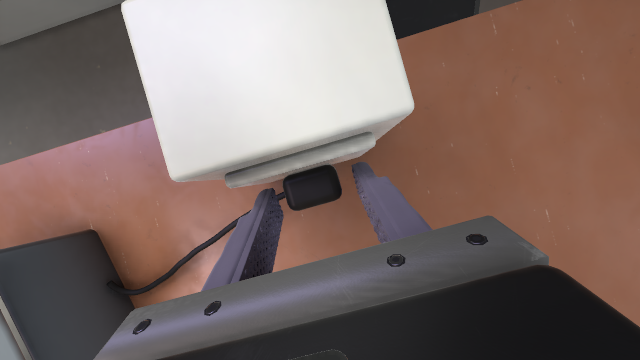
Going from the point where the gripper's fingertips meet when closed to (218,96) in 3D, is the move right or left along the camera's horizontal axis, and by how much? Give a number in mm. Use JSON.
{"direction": "left", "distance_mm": 44}

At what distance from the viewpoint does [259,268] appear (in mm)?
117

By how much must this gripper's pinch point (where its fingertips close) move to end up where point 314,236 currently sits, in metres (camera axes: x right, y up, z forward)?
(-0.003, -0.054, 0.093)

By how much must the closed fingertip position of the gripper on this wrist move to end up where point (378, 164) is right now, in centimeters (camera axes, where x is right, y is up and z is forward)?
(6.5, 2.4, 8.7)

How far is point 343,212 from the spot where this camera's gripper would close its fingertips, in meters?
0.099

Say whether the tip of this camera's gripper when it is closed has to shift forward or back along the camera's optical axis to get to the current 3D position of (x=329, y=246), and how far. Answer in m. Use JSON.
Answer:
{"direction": "forward", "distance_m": 0.093}

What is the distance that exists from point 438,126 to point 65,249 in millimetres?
395

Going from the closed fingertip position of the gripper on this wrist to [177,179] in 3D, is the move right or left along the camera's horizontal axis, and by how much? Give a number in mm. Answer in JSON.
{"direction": "left", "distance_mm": 65}

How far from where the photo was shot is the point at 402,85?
0.113 meters

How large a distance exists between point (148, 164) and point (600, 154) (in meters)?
0.476

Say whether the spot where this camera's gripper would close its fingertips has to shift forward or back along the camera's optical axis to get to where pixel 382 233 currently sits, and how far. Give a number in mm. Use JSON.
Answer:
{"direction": "back", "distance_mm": 77}

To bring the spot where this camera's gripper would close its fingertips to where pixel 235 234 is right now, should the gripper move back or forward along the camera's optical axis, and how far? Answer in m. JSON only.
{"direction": "back", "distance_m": 0.056}

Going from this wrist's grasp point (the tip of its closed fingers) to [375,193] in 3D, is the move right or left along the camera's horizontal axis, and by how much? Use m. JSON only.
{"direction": "right", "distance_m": 0.030}

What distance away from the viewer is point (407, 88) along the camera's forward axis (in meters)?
0.113

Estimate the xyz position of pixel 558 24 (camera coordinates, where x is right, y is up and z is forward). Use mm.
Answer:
(240, 156, 258)

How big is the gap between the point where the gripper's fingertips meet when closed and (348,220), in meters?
0.103

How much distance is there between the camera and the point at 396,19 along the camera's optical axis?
75.1cm

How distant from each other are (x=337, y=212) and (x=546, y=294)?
232 mm

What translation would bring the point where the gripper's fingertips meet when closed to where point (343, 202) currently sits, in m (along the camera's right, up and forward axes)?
(0.028, -0.016, 0.090)

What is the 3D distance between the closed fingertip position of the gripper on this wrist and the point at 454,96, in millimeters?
188
